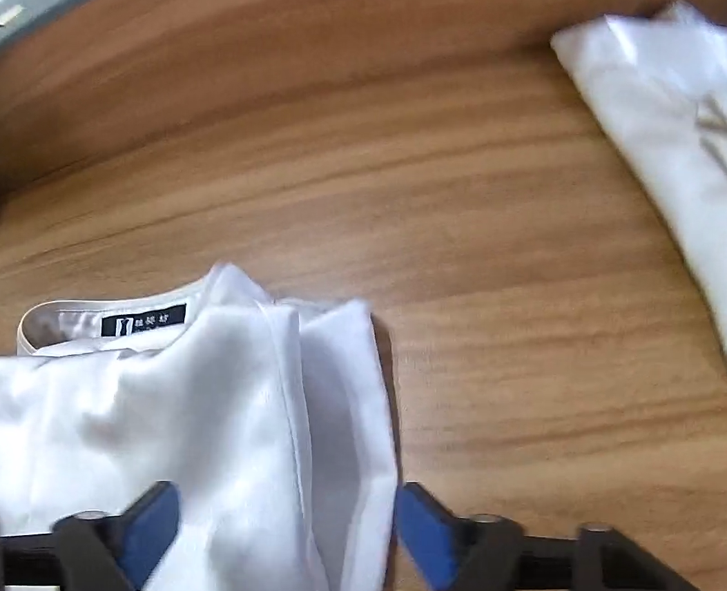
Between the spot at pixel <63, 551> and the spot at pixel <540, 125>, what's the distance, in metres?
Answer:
0.305 metres.
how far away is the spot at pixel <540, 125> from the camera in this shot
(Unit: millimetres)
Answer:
285 millimetres.
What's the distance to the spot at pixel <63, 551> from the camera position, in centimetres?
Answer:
6.7 centimetres.
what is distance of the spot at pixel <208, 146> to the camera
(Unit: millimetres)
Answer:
349 millimetres.
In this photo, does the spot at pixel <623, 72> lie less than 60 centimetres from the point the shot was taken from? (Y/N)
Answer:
Y.
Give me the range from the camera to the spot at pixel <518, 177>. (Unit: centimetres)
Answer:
26.8 centimetres.
